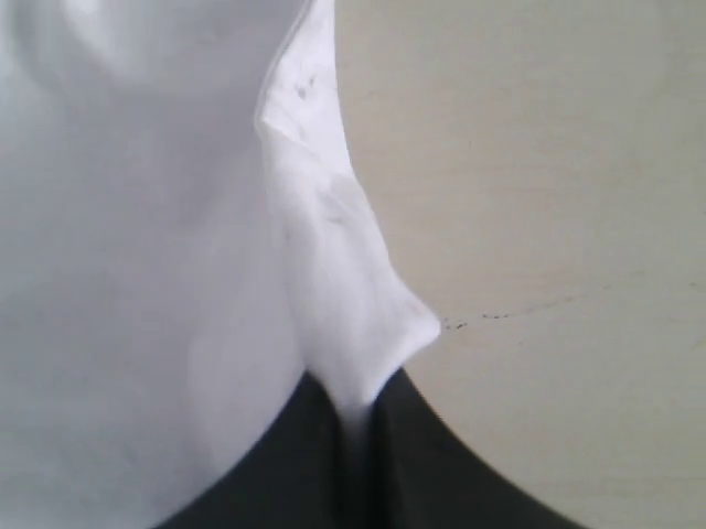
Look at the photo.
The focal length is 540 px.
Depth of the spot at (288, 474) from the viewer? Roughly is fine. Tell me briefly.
It's about 7 cm away.
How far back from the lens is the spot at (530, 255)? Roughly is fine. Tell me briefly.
21 cm or so.
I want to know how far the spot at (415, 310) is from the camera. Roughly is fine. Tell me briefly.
About 21 cm from the camera.
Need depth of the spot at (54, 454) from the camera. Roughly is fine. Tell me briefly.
Roughly 19 cm from the viewpoint.
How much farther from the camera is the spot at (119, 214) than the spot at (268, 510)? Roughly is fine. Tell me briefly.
Approximately 14 cm.
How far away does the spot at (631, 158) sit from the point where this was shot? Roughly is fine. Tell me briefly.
Maybe 21 cm.
